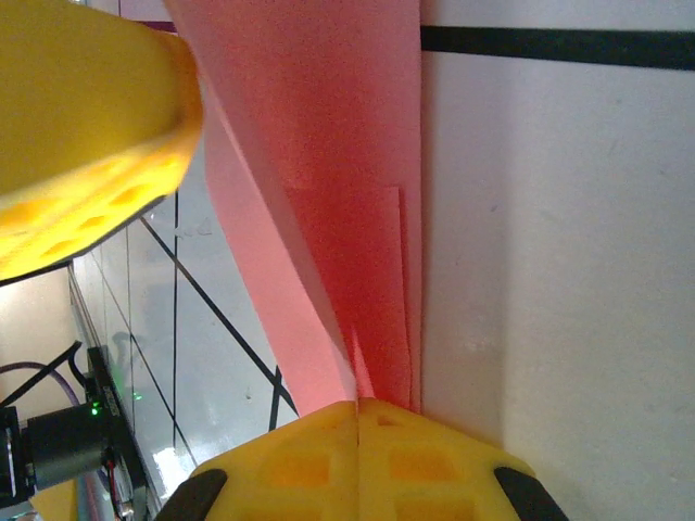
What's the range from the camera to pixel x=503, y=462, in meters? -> 0.064 m
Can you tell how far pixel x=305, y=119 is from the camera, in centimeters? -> 8.5 cm
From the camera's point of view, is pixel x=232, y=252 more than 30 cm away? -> No
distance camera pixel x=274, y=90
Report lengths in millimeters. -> 86 mm
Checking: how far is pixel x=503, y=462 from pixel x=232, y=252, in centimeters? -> 10.8 cm
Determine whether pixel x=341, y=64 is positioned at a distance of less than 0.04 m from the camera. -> No
